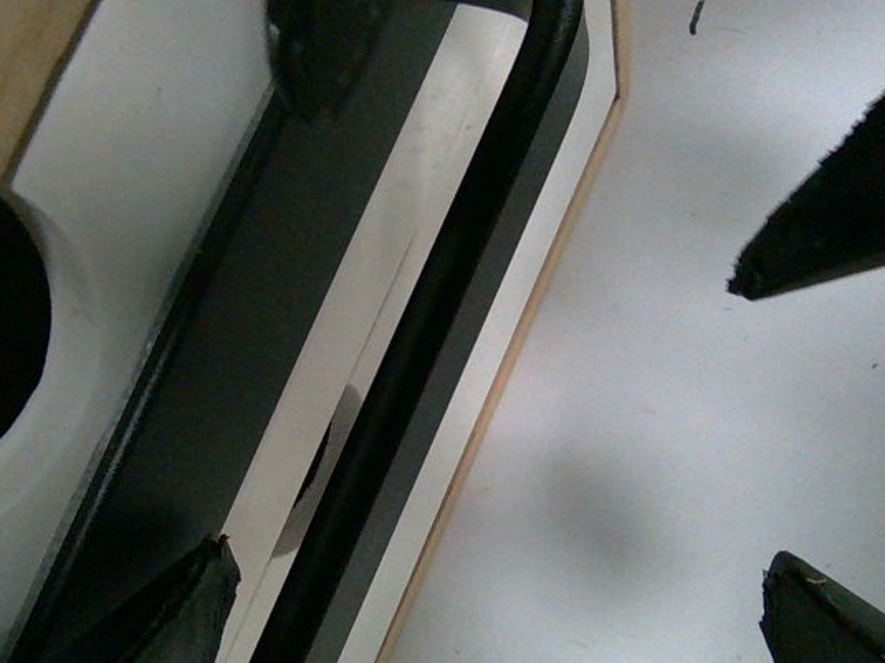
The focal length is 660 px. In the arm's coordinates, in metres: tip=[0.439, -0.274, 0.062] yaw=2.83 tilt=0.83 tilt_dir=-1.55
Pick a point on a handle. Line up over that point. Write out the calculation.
Handle: pixel (397, 399)
Spot straight below the gripper: (585, 563)
Offset right in the picture: about -0.007 m
Offset up in the picture: about 0.019 m
Picture right, in the arm's axes = (cos(yaw), sin(yaw)) = (cos(2.83), sin(2.83)) = (-0.952, 0.307)
Picture up, in the arm's axes = (-sin(yaw), cos(yaw)) = (-0.307, -0.952)
Move = offset right * picture right + offset up * picture up = -0.007 * (-0.952, 0.307) + 0.019 * (-0.307, -0.952) = (0.001, -0.020) m
Goal = tip + move = (0.439, -0.274) + (0.001, -0.020) = (0.440, -0.294) m
Distance to move = sqrt(0.001^2 + (-0.020)^2) = 0.02002 m
Lined up before the move (within 0.02 m)? 0.02002 >= 0.02, so no
